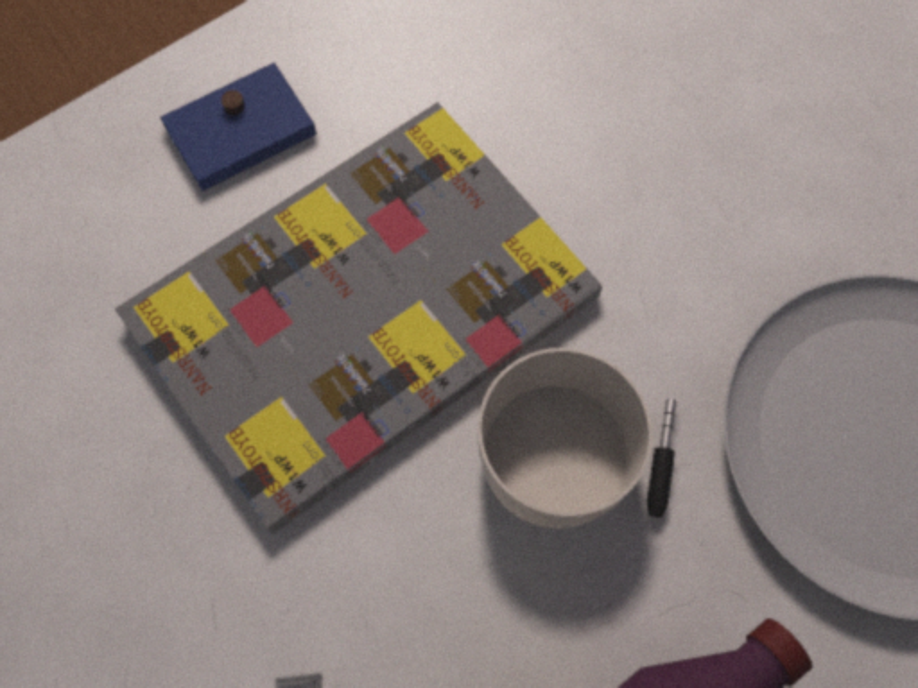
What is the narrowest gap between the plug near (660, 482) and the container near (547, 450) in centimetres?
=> 1 cm
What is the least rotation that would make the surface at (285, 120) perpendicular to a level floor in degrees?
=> 90 degrees
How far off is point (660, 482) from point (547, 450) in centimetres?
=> 6 cm
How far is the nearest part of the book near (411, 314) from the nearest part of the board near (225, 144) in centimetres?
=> 3 cm
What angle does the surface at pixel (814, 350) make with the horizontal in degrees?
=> 0 degrees
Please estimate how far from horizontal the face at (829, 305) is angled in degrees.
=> 24 degrees
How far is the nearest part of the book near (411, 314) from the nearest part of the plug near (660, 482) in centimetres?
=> 7 cm
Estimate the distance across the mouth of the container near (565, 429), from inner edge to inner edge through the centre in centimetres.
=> 8 cm
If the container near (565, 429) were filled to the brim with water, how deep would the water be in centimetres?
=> 5 cm
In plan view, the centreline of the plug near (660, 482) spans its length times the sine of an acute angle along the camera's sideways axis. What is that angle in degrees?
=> 11 degrees
